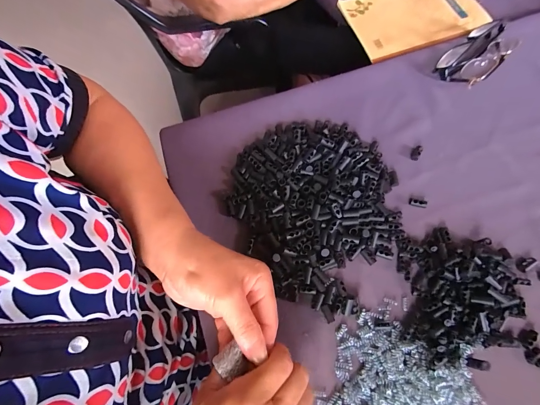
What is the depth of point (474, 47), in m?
0.39
